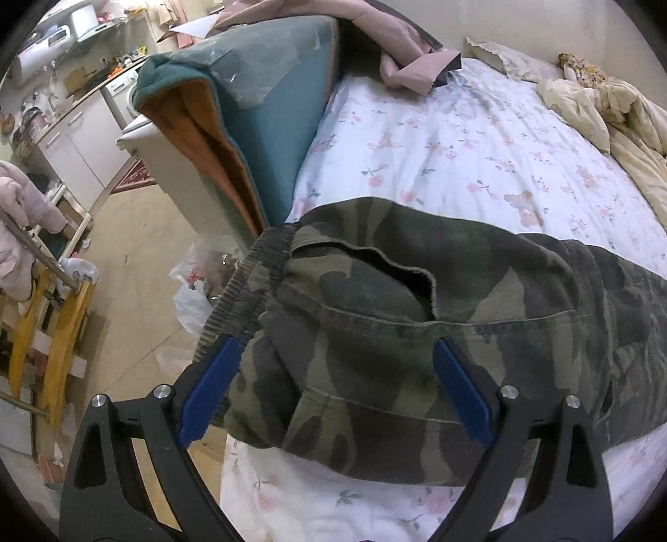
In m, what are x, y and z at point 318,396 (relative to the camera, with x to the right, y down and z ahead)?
(-0.008, 0.071, 0.130)

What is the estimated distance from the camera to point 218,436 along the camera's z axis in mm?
554

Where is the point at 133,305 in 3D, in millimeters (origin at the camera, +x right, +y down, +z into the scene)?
(-837, 155, 828)

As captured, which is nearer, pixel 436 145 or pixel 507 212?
pixel 507 212

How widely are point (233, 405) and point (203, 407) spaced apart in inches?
2.97

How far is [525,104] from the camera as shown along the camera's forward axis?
47.8cm

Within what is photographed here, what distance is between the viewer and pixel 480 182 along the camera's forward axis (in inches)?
11.62

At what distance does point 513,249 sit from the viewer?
0.17m

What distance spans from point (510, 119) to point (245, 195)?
596 millimetres

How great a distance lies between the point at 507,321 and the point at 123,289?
1318mm

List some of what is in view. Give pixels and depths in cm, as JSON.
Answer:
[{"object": "bed", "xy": [459, 138], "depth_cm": 36.0}]

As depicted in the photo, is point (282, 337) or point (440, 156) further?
point (440, 156)

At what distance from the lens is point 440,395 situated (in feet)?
0.40

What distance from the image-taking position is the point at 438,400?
0.12 metres

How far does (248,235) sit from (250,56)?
0.544ft

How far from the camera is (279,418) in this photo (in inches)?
5.18

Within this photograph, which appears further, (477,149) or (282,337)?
(477,149)

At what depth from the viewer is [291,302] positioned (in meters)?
0.17
